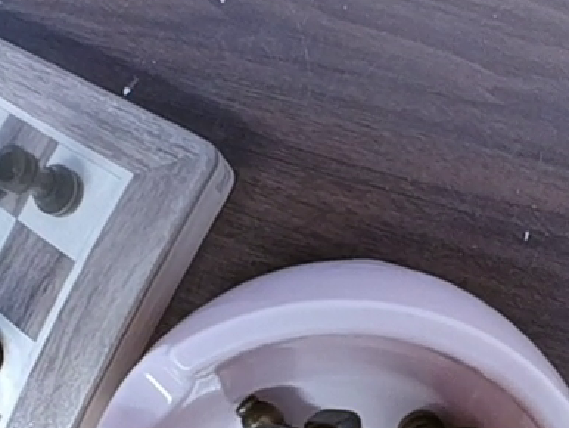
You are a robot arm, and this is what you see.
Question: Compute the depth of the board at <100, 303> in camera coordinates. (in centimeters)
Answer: 14.6 cm.

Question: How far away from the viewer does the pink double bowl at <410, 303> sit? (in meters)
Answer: 0.111 m.

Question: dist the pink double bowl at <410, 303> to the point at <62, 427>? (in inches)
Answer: 4.5 in.

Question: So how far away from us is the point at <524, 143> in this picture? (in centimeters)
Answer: 16.3 cm.

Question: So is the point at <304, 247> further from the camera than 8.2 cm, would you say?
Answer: Yes.

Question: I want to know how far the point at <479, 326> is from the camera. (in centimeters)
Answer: 10.7 cm.

